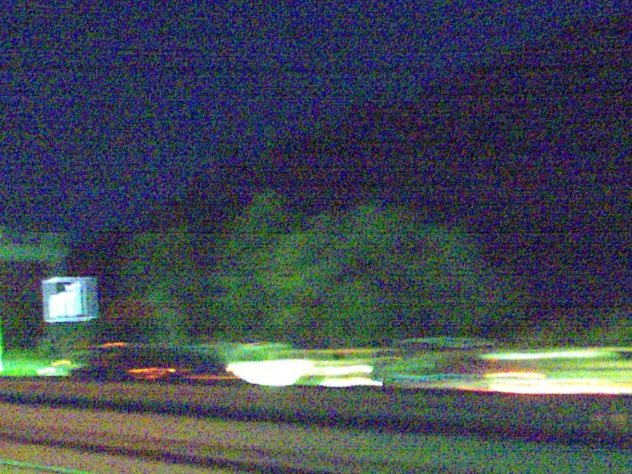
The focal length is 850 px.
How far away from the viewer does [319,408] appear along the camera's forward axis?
10.7 feet

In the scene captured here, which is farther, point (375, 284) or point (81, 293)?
point (81, 293)

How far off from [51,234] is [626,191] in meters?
52.1

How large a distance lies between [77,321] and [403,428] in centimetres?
4881

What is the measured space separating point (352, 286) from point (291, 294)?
147 inches

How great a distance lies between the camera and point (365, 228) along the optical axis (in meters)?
38.5

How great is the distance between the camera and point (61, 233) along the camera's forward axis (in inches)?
1984

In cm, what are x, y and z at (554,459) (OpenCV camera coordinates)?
(68, 61, 236)

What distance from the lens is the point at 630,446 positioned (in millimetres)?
2220

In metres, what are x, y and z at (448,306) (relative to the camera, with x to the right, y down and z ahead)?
(5.55, 2.88, 35.55)

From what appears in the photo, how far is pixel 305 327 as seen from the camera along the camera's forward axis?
3824cm

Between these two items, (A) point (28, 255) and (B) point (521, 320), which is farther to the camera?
(A) point (28, 255)

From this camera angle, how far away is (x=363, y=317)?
36.6 meters

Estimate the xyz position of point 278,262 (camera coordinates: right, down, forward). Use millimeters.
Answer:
(-1742, 1192, 39554)

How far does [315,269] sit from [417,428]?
117 ft

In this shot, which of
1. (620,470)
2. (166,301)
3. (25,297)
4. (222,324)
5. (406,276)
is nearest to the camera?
(620,470)

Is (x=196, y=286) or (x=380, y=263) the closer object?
(x=380, y=263)

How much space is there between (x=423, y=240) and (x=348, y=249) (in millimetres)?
3577

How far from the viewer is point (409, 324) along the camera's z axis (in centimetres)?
3701

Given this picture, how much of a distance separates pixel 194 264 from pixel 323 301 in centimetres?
1195

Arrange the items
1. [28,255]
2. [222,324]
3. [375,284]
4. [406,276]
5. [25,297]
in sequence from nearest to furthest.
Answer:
[406,276]
[375,284]
[222,324]
[28,255]
[25,297]

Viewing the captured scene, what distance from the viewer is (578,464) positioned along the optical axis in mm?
2303

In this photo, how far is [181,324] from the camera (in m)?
46.2
